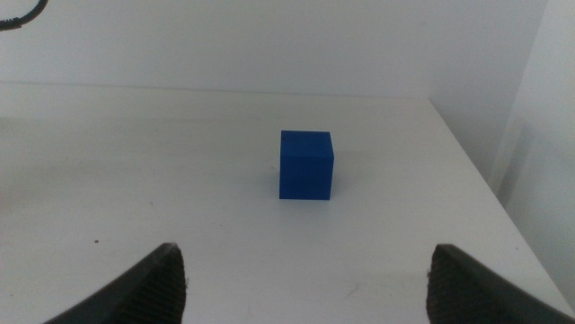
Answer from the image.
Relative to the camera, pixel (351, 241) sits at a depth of 35 cm.
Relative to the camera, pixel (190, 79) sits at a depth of 64 cm.
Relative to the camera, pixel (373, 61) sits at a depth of 61 cm.
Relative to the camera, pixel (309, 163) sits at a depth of 38 cm.
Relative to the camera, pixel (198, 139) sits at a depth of 51 cm.
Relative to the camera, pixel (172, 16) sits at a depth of 59 cm.
